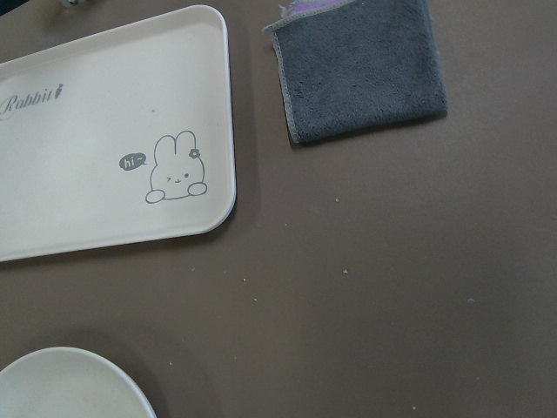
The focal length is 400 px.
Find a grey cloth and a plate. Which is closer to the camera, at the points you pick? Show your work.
Grey cloth: at (359, 63), depth ≈ 32.5 cm
Plate: at (117, 147), depth ≈ 38.3 cm
Compare the depths: 32.5 < 38.3
Closer to the camera: grey cloth
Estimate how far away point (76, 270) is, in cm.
36.6
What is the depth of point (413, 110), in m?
0.302
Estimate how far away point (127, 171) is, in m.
0.373
